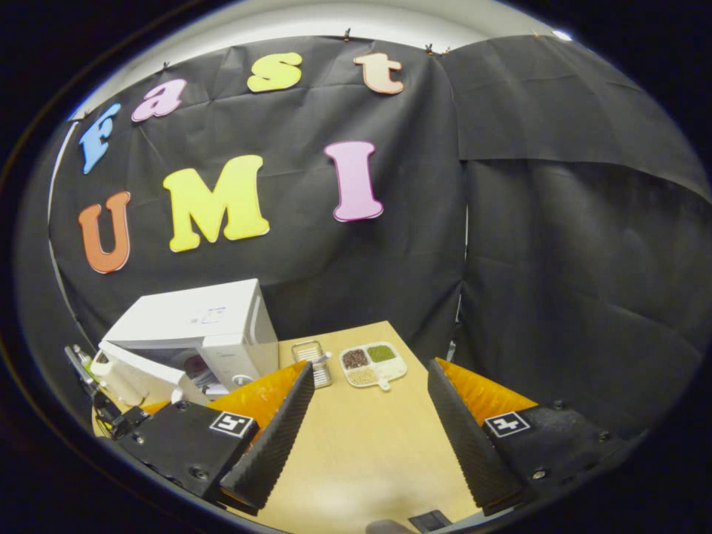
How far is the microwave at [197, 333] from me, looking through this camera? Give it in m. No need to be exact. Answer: 0.36 metres.
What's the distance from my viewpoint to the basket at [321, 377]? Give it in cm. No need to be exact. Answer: 52 centimetres.
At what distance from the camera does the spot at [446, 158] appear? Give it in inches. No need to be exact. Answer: 31 inches.
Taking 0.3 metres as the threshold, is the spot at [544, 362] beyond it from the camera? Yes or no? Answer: Yes.
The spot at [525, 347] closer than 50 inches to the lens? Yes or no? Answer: Yes.
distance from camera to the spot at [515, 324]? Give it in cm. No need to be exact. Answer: 71 centimetres.
